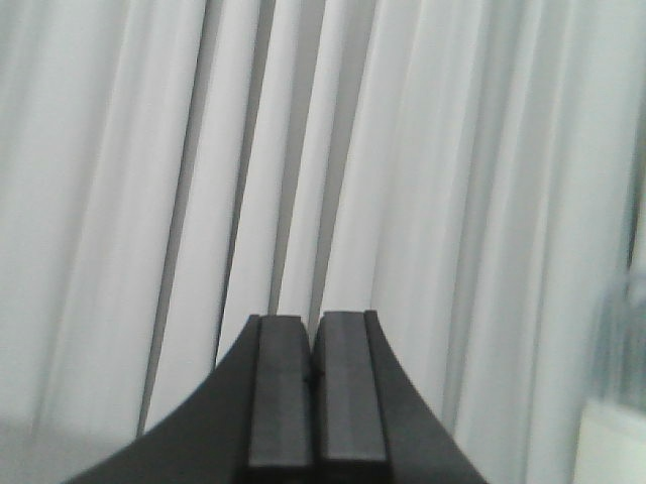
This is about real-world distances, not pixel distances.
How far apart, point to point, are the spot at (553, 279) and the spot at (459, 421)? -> 28.1 centimetres
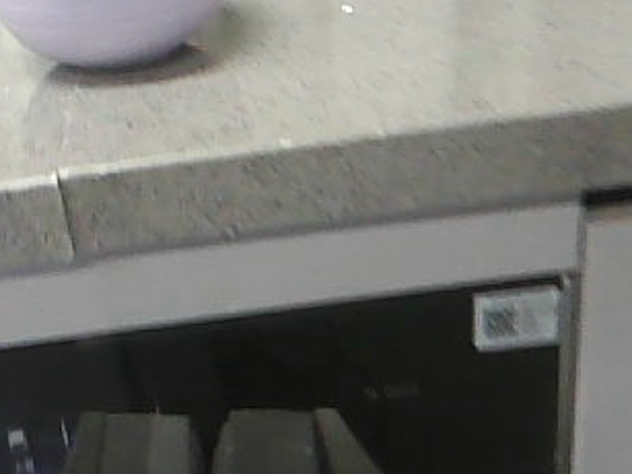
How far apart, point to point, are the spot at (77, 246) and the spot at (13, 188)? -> 3.9 centimetres
